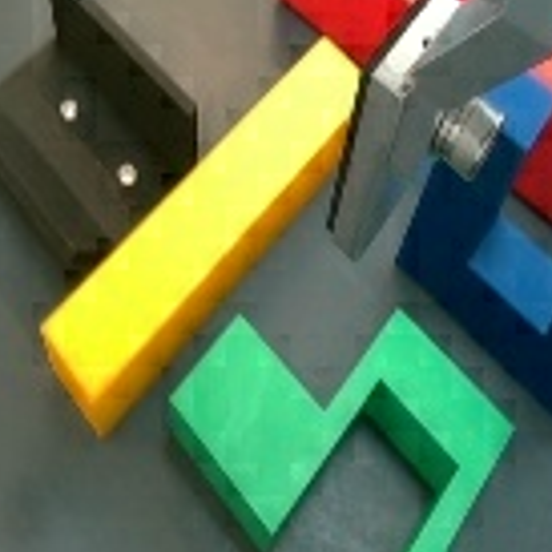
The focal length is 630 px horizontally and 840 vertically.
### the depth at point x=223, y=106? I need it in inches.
14.9 inches

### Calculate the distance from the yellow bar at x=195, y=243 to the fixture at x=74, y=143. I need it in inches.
4.1 inches

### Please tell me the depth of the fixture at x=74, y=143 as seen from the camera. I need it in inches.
13.7 inches

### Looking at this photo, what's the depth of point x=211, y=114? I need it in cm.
37.5 centimetres

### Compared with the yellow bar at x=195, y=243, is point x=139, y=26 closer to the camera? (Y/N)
N

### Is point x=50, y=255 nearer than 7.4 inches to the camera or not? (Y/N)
N

